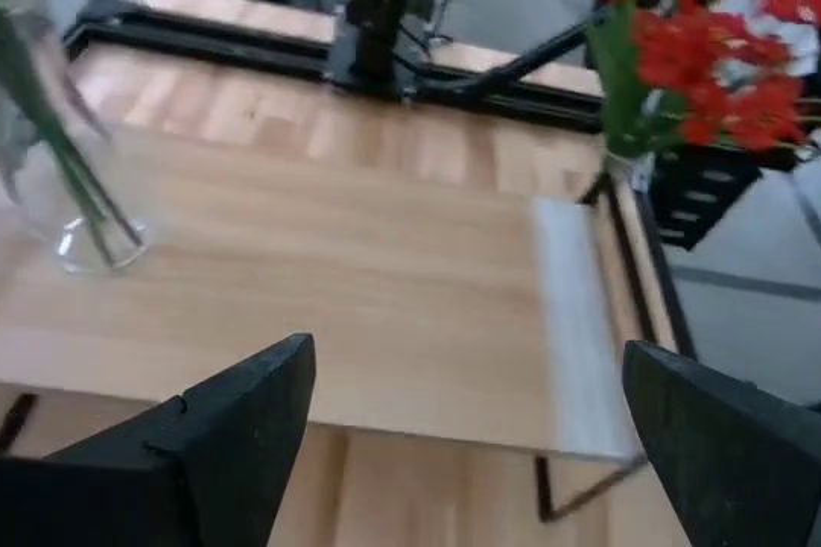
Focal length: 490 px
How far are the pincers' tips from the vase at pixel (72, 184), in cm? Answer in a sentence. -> The gap from the gripper tips to the vase at pixel (72, 184) is around 24.5 cm.
